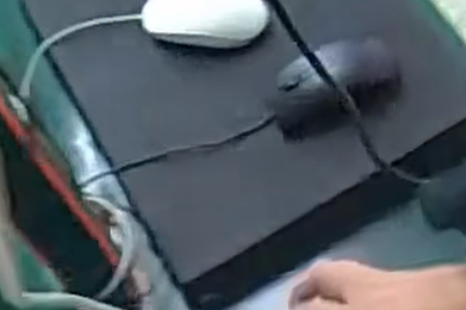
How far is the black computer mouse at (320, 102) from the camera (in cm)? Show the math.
Endpoints: (272, 111), (395, 55)
Physical span ≈ 11.2 cm
Apparent span = √((395 - 272)² + (111 - 55)²) = 135 px
Focal length ≈ 950 px
Depth = focal length · physical span / apparent span = 950 · 11.2 / 135 = 78.8 cm
